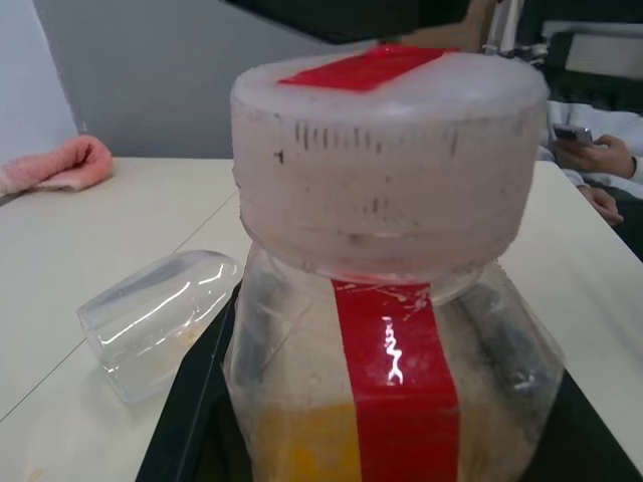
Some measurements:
Which object has the greater depth, the surface at <163, 277> or the surface at <212, 366>?
surface at <163, 277>
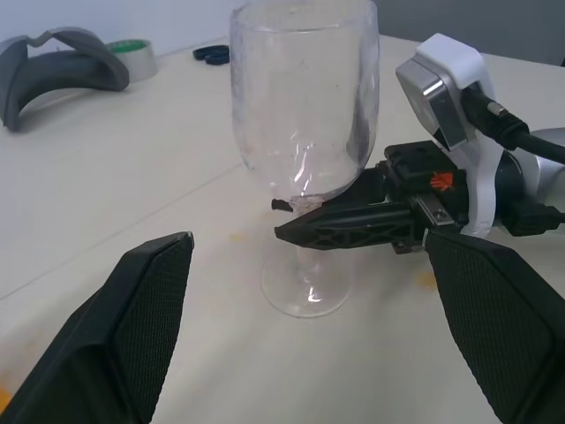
Which object has the greater depth, the surface at <174, 216> or the surface at <448, 221>?
surface at <174, 216>
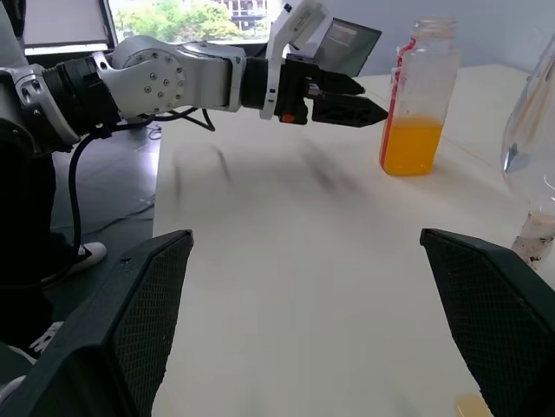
Which object has the greater depth, the surface at <362, 268> or the surface at <398, 151>?
surface at <398, 151>
